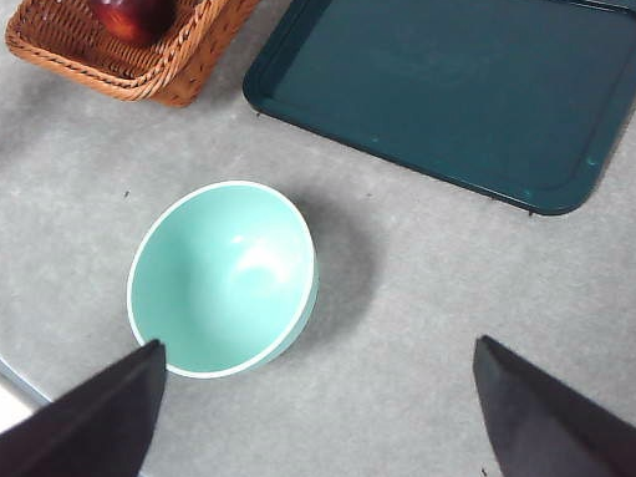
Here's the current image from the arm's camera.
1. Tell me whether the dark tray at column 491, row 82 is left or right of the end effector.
Right
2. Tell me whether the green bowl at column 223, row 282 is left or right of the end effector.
Left
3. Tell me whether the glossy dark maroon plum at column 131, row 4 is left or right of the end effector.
Left
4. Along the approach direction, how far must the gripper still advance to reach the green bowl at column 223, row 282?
23.2 cm
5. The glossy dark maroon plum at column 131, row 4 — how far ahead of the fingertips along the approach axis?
39.0 cm
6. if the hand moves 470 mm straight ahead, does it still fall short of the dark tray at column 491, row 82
No
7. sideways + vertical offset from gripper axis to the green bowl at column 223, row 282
Left 6.5 cm / down 10.2 cm
